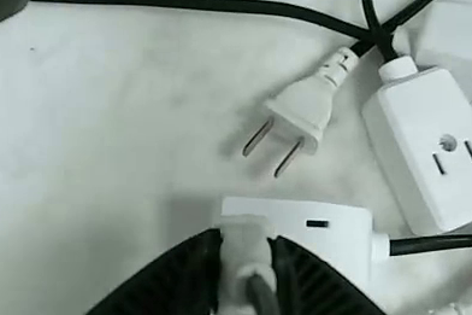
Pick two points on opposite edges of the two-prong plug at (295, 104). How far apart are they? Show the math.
Physical size ≈ 2.0 cm
Opposite edges: (277, 95), (329, 121)
Size in the image = √((329 − 277)² + (121 − 95)²) = 58 px
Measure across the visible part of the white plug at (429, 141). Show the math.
Physical size ≈ 5.7 cm
Opposite edges: (391, 61), (468, 222)
Size in the image = √((468 − 391)² + (222 − 61)²) = 178 px
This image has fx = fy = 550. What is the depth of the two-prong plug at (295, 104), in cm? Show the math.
Distance = focal length × physical size ÷ size in the image = 550 × 2.0 ÷ 58 = 19.0 cm
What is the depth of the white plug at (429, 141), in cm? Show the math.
Distance = focal length × physical size ÷ size in the image = 550 × 5.7 ÷ 178 = 17.6 cm
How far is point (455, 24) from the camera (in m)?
0.177
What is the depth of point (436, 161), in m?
0.168
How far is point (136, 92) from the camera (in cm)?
20.0
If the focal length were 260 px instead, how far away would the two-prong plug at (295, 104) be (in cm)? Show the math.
Distance = focal length × physical size ÷ size in the image = 260 × 2.0 ÷ 58 = 9.0 cm
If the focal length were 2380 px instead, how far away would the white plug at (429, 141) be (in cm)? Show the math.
Distance = focal length × physical size ÷ size in the image = 2380 × 5.7 ÷ 178 = 76.2 cm
